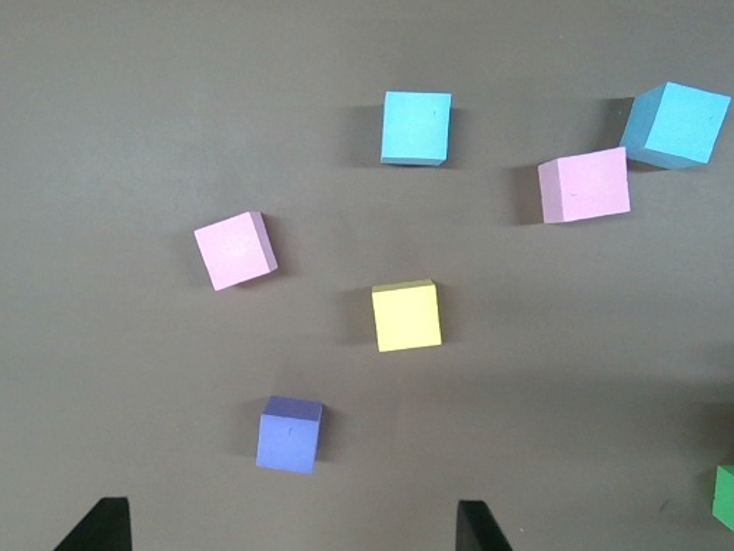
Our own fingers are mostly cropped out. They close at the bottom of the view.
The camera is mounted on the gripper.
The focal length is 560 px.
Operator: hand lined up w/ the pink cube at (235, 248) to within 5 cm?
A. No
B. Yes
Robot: A
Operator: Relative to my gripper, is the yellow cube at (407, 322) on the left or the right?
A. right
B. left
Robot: A
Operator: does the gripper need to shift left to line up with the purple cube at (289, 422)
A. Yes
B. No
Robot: A
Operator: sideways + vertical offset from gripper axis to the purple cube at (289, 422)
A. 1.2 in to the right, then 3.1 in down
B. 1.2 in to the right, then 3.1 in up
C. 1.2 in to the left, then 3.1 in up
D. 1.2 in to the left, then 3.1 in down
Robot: D
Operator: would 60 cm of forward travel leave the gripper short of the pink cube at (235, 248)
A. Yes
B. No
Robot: B
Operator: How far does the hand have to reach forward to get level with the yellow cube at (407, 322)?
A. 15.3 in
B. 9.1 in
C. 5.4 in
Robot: A
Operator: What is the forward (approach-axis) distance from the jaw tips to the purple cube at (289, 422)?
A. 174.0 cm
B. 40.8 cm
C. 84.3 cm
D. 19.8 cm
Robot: B
